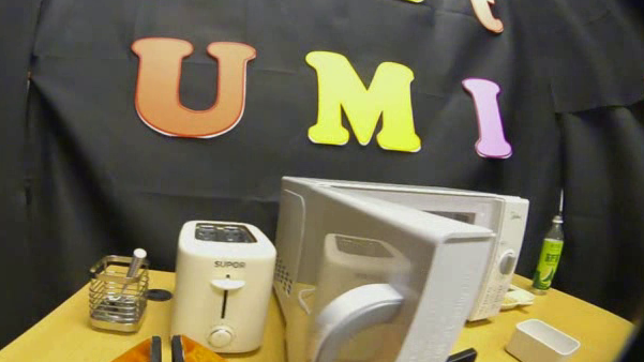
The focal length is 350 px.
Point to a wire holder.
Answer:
(119, 307)

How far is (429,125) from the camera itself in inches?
39.63

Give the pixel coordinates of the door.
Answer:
(403, 317)

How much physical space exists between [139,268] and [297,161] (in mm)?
540

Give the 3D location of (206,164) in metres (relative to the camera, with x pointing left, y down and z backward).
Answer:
(0.280, -0.047, -0.800)

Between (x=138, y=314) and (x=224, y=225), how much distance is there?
0.209 m

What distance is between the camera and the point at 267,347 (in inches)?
16.79

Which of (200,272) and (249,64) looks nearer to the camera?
(200,272)

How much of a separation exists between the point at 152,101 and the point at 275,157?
351 mm

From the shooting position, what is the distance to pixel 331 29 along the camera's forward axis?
0.938 metres

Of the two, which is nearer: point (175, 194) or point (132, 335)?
point (132, 335)

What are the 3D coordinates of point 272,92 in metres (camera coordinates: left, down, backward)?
(0.117, -0.260, -0.869)

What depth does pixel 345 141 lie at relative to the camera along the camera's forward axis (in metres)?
0.933

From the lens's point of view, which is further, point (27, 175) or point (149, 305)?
point (27, 175)

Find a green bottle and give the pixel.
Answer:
[549, 256]

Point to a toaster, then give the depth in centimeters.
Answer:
(224,300), 37.5 centimeters

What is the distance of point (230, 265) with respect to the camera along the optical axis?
1.235 feet

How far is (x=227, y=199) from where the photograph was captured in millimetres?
820

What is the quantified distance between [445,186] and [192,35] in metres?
0.852

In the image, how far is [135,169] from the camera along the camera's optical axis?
732mm

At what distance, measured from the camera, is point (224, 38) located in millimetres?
827
